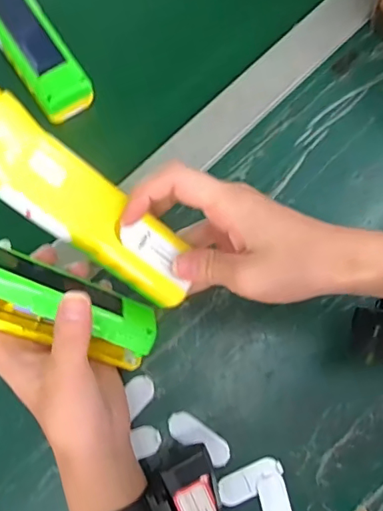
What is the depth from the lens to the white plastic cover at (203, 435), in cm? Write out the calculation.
Edge pixels: (169, 417), (230, 459)
True span parallel to the image plane ≈ 5.4 cm
Span in the image = sqrt((230 - 169)^2 + (459 - 417)^2) = 74 px
Focal length ≈ 500 px
Depth = focal length * true span / span in the image = 500 * 5.4 / 74 = 36.5 cm
